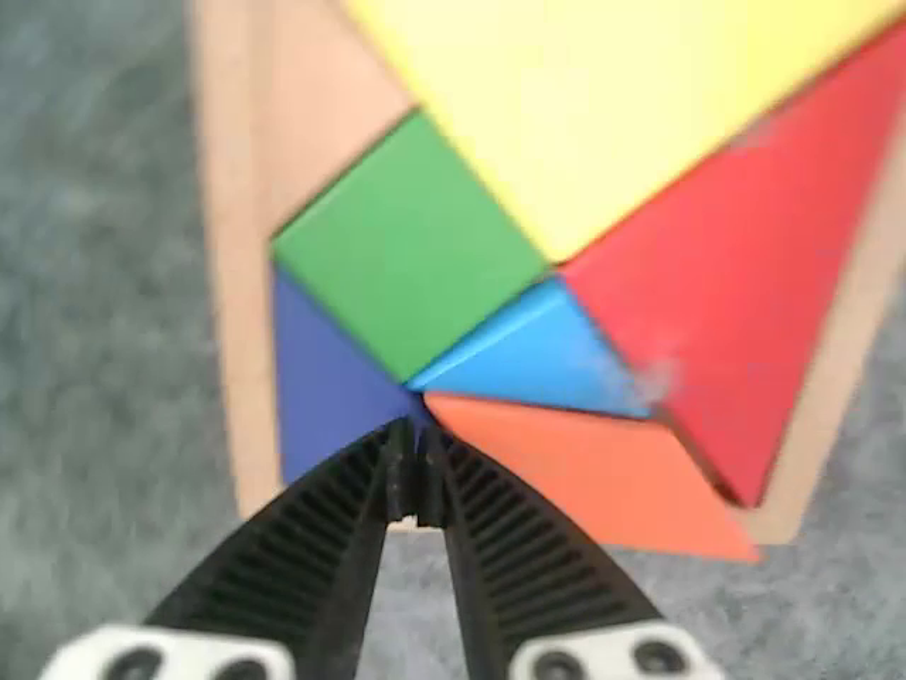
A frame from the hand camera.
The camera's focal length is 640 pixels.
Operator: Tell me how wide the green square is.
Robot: About 36mm.
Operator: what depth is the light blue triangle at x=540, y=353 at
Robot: About 123mm.
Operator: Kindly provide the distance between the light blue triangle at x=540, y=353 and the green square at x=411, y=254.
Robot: About 31mm.
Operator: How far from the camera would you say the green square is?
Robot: About 114mm.
